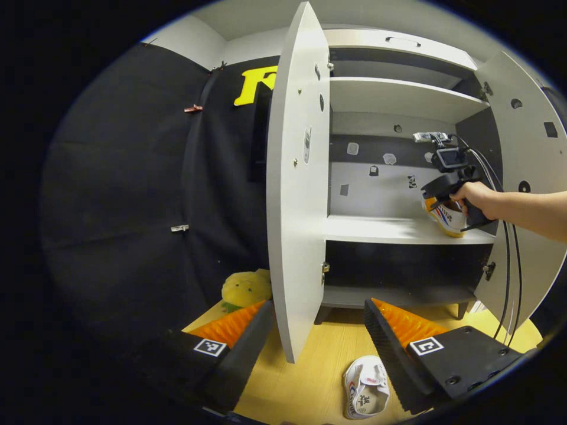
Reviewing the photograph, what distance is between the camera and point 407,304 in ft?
1.091

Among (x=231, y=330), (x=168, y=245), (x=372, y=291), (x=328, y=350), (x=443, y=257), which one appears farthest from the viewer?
(x=168, y=245)

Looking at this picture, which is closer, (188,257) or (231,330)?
(231,330)

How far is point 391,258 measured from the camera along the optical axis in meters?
0.571

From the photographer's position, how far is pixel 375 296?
1.297 ft

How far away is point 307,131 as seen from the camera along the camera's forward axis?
0.211 m

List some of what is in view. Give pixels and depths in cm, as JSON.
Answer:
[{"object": "cabinet", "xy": [406, 100], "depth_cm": 38.0}]

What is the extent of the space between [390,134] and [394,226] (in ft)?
1.255

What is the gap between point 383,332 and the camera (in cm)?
8.3

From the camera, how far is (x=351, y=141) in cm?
58.8

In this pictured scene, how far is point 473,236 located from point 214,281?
1.121m

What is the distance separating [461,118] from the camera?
343mm

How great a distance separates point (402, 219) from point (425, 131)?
1.259ft

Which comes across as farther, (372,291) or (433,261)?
(433,261)

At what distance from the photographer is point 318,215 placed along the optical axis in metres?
0.308

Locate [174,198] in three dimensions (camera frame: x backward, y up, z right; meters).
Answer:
(-0.815, 0.079, -0.540)

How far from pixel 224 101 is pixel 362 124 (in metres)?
0.739

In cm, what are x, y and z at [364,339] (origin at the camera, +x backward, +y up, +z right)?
(-35.3, -37.9, 19.2)
